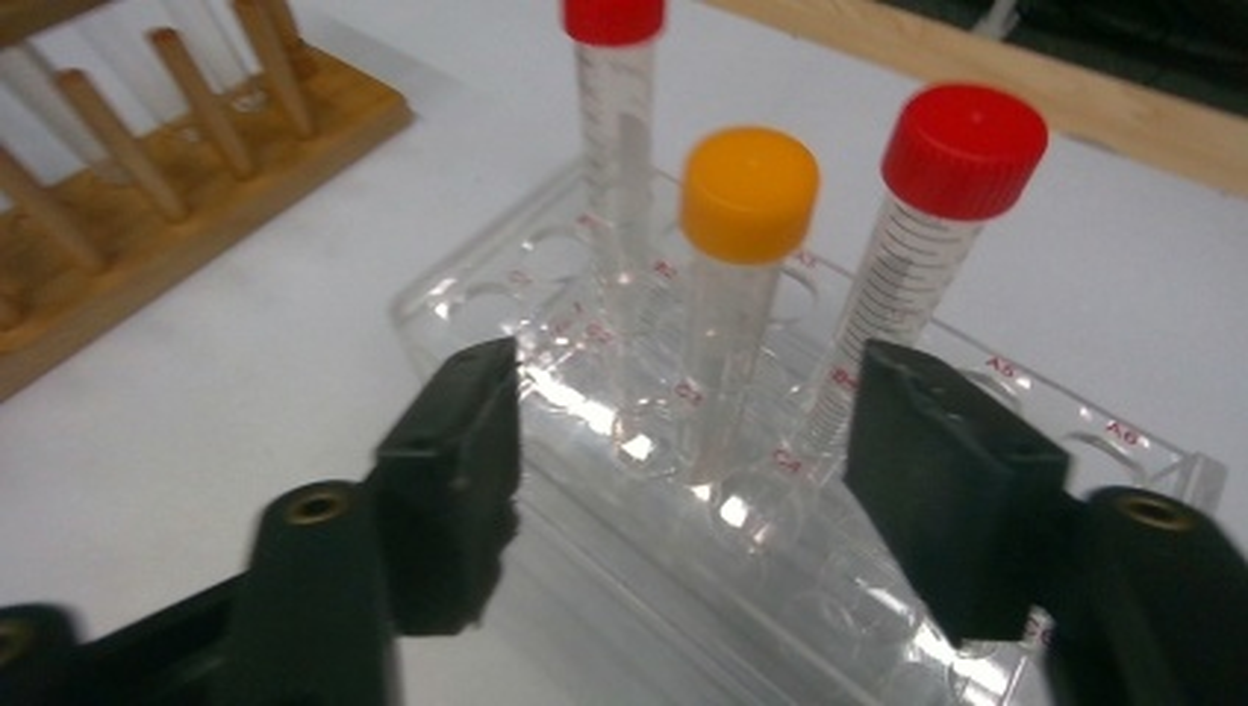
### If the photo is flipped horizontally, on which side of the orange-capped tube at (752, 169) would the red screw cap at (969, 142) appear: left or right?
left

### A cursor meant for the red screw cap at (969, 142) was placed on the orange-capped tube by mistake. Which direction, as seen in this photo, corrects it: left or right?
right

